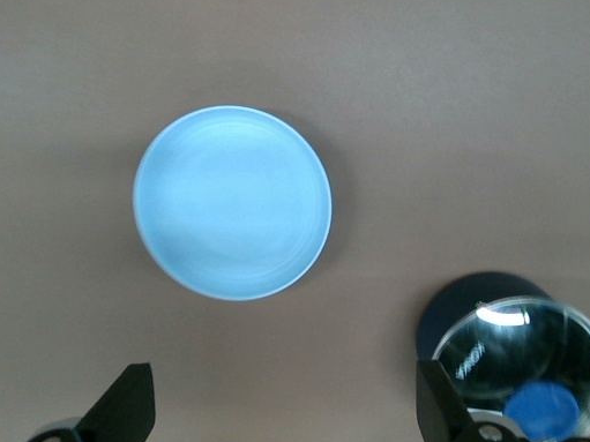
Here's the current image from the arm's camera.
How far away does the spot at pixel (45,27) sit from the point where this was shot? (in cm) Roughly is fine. Around 44cm.
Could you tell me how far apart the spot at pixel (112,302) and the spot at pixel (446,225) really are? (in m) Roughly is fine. Approximately 0.37m.
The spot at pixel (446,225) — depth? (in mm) Around 457mm.
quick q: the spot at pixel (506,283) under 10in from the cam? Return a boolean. false
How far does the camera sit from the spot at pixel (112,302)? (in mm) It's 502mm away.
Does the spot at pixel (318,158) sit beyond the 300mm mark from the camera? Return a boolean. true
